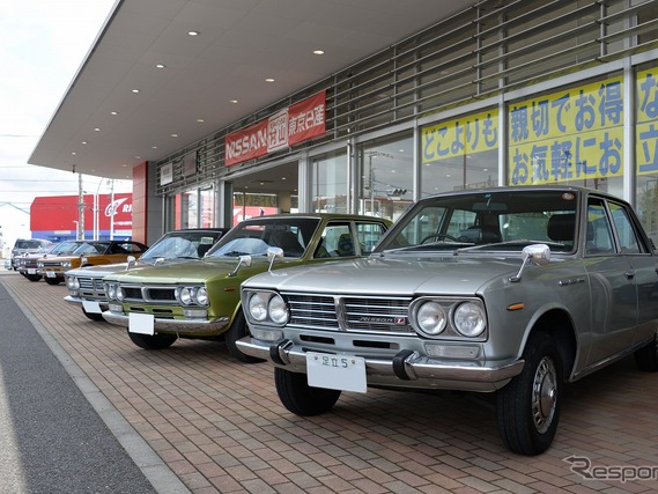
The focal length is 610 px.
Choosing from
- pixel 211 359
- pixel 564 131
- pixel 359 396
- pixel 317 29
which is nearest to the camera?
pixel 359 396

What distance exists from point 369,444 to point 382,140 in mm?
10026

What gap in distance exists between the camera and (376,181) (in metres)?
13.4

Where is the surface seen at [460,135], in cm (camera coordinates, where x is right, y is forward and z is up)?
(236, 1096, 199)

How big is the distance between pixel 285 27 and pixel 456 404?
27.4 ft

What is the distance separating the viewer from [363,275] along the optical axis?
3721 millimetres

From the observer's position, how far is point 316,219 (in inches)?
273

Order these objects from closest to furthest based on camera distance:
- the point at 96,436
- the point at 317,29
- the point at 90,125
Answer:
the point at 96,436, the point at 317,29, the point at 90,125

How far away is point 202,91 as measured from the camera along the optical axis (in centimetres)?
1616

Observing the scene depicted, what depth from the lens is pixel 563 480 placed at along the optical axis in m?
3.22

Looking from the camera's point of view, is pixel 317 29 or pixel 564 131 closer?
pixel 564 131

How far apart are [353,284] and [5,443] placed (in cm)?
254

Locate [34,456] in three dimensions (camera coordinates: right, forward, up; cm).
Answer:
(-180, 381, -128)

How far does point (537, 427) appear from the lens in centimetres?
353

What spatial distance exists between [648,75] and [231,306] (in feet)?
20.2

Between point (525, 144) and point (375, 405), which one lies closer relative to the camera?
point (375, 405)

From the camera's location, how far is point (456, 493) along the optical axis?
3.11 metres

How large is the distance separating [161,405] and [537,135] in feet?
23.3

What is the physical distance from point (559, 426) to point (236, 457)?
7.12 ft

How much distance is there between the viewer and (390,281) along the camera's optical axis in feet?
11.4

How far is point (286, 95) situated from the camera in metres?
16.5

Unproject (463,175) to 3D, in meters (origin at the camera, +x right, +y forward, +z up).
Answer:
(2.38, 10.88, 1.27)

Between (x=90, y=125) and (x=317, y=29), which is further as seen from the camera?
(x=90, y=125)
